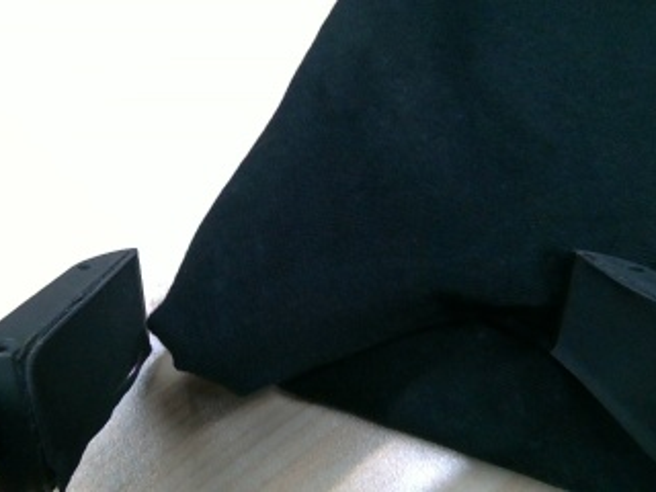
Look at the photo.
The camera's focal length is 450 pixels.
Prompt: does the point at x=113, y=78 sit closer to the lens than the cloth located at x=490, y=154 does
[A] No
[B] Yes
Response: A

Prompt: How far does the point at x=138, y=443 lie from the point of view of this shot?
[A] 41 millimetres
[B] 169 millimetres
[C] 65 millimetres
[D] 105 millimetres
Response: D

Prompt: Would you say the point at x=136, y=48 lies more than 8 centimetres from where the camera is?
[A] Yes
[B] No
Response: A

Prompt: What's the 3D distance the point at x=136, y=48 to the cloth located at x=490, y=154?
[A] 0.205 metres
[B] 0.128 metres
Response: B

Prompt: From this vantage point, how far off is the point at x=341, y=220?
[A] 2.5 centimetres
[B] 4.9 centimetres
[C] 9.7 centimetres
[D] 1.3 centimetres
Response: C

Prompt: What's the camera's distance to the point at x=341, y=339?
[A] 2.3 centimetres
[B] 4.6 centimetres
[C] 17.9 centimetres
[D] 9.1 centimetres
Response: D

